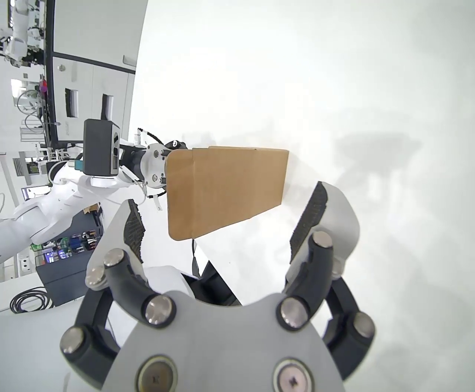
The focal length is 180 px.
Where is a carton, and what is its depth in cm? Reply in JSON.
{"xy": [226, 189], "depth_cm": 17.8}
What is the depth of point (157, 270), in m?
0.482
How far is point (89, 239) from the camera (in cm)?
434.4
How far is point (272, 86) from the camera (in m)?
0.252
